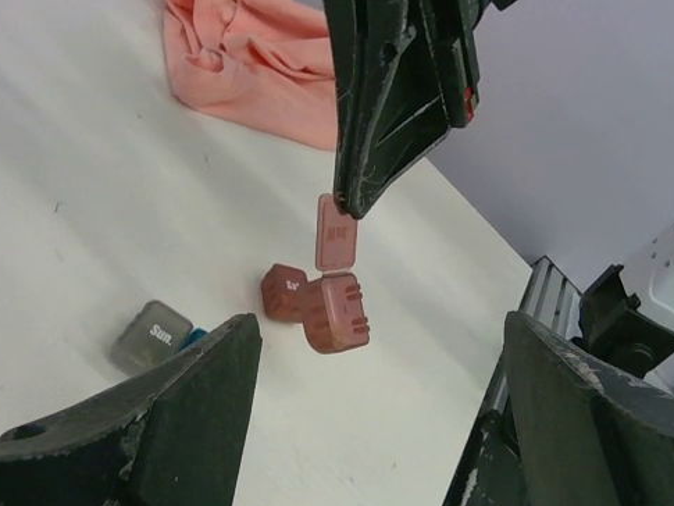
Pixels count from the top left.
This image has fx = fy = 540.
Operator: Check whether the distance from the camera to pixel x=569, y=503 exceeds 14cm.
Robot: no
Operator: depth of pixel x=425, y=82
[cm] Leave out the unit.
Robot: 28
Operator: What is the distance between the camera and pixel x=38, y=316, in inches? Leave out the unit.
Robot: 11
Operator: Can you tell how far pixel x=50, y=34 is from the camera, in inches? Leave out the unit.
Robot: 17
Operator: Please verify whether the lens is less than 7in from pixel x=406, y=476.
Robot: no
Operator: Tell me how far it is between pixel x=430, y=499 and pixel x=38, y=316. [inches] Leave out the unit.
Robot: 10
